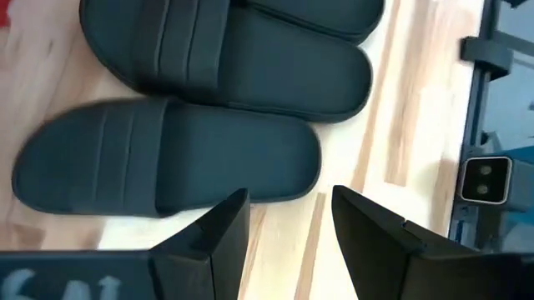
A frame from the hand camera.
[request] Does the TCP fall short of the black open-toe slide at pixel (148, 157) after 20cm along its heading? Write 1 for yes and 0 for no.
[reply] 0
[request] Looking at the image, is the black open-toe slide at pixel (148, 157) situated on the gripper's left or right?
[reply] left
